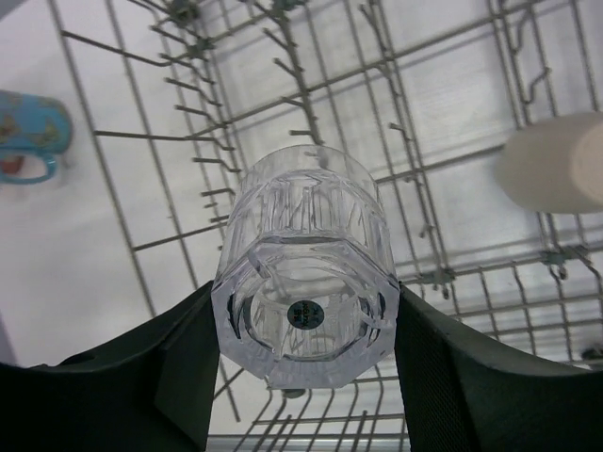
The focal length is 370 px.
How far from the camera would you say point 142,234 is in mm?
530

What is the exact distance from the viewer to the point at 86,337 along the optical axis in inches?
24.23

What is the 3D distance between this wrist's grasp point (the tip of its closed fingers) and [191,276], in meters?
0.37

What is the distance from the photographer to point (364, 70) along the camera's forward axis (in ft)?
1.23

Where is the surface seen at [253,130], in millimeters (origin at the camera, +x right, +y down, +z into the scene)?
(-66, -121, 440)

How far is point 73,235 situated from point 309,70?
451mm

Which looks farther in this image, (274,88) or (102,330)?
(102,330)

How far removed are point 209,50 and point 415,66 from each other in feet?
0.80

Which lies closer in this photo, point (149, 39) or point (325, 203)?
point (325, 203)

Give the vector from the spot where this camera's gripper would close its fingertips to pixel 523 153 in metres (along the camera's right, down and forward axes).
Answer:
(0.161, -0.077, 0.124)

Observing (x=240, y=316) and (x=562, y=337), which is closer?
(x=240, y=316)

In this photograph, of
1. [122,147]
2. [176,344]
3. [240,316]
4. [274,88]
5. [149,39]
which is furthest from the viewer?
[122,147]

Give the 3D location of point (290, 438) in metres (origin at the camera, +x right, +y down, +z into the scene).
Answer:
(-0.025, 0.277, 0.493)

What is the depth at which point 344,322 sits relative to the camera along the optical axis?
12.0cm

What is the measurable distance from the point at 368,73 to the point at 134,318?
0.46 metres

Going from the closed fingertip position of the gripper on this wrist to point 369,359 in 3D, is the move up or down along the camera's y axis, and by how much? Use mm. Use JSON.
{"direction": "down", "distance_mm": 25}

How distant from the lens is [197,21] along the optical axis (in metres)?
0.44

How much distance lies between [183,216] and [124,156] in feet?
0.41

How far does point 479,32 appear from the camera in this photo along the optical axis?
1.119ft

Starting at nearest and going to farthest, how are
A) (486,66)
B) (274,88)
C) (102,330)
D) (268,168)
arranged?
(268,168) → (486,66) → (274,88) → (102,330)

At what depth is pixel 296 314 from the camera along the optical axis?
119 mm

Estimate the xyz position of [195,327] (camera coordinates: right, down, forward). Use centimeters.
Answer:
(-3.1, 2.6, 10.1)

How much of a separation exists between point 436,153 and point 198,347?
1.096 ft

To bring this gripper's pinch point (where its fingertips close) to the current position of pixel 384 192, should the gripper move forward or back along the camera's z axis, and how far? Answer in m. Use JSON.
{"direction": "forward", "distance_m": 0.249}

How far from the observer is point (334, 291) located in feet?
0.38

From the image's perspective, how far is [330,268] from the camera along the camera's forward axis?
0.11 metres

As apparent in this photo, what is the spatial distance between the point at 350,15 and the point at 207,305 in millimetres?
364
